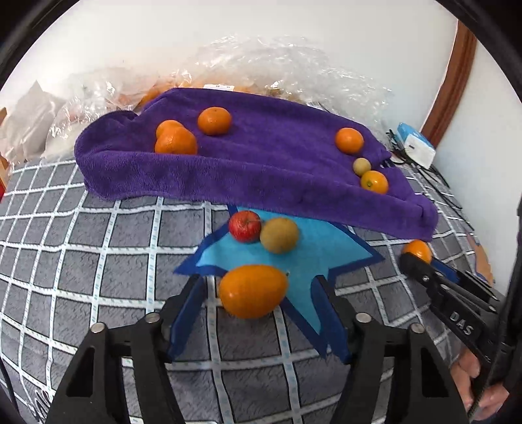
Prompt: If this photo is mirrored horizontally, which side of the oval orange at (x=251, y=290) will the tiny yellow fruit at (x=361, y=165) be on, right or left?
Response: left

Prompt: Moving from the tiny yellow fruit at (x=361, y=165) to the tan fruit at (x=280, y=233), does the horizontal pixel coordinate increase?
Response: no

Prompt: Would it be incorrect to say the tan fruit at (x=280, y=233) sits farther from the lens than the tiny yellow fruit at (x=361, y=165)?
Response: yes

